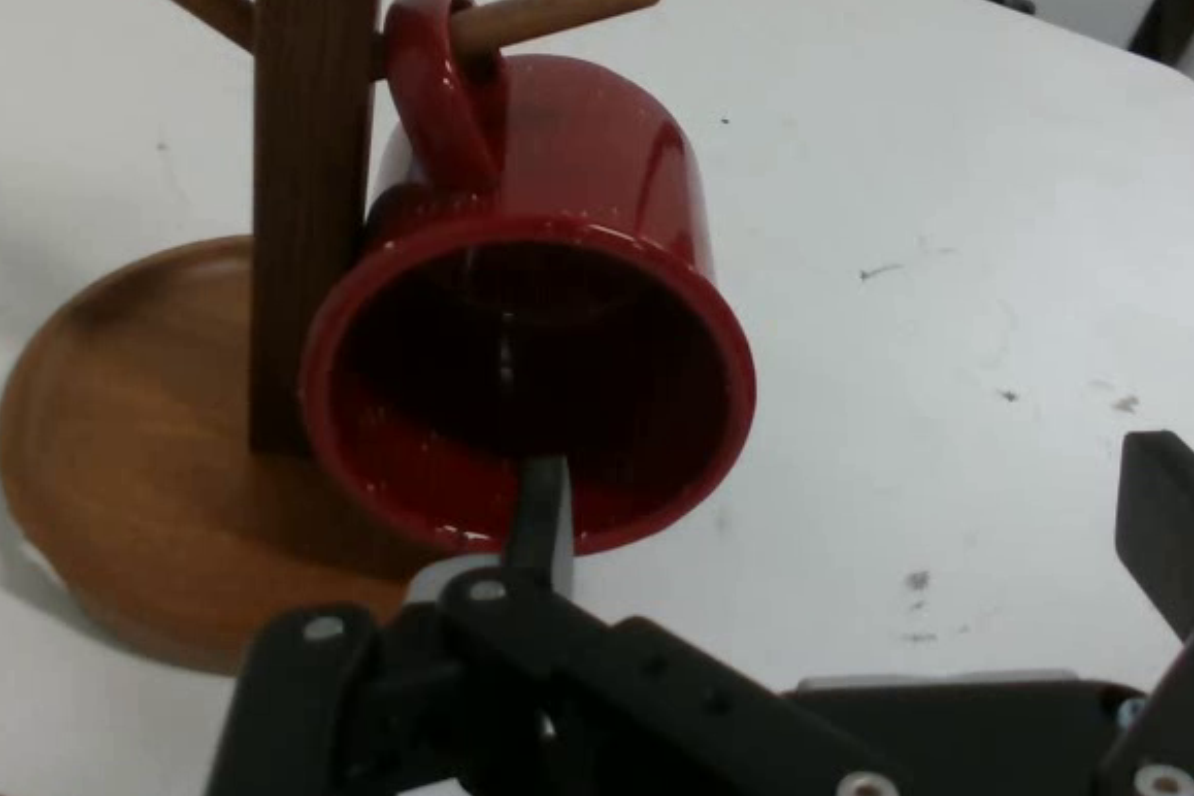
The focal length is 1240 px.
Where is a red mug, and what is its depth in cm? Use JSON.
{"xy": [531, 306], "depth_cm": 36.0}
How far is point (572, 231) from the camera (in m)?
0.250
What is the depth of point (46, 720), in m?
0.291
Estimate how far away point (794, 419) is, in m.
0.416
